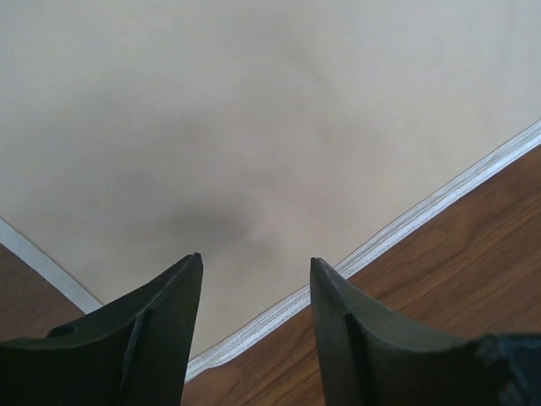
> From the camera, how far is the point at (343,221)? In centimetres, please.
It's 20.7 cm away.
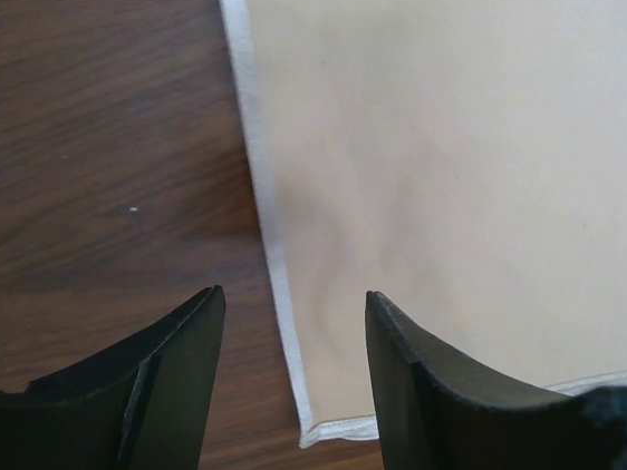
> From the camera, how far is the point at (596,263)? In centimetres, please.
It's 21.8 cm away.
